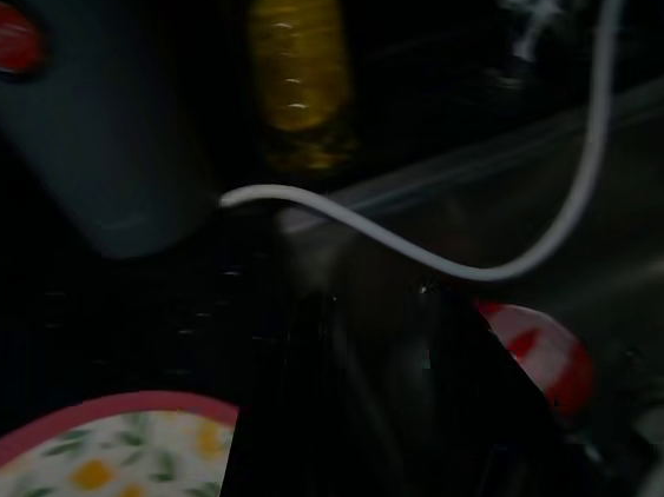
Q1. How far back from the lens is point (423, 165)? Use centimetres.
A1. 41.0 cm

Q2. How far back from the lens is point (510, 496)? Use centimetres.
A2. 6.2 cm

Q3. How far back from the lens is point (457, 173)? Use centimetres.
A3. 41.3 cm

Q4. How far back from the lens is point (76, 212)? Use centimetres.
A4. 35.0 cm

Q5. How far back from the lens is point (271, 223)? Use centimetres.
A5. 35.9 cm

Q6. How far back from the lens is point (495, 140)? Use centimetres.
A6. 42.1 cm

